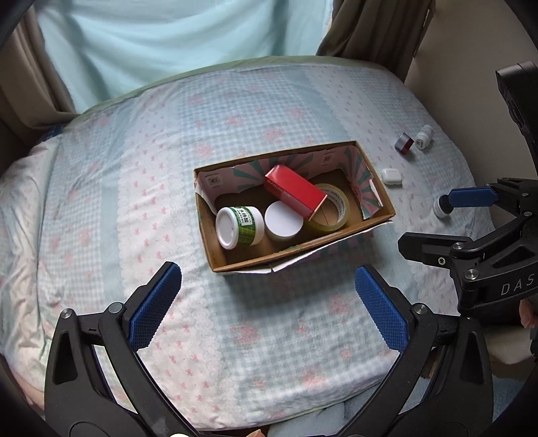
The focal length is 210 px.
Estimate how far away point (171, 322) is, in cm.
31.3
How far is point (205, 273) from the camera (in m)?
0.358
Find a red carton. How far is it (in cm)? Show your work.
Location: (282, 182)
Edges: (268, 172), (318, 208)
Span in the image = sqrt((318 - 268)^2 + (208 - 172)^2) = 62 px
Actual span: about 10.5 cm
Depth = focal length * actual span / span in the image = 210 * 10.5 / 62 = 35.6 cm
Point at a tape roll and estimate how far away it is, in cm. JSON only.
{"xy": [337, 198], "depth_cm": 40.3}
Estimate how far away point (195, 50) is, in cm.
69.4
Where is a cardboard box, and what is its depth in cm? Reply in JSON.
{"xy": [234, 182], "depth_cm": 38.2}
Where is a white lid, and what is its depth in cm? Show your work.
Location: (282, 222)
Edges: (265, 211), (296, 234)
Span in the image = sqrt((296 - 265)^2 + (234 - 211)^2) = 39 px
Actual span: about 6.7 cm
Depth = focal length * actual span / span in the image = 210 * 6.7 / 39 = 36.1 cm
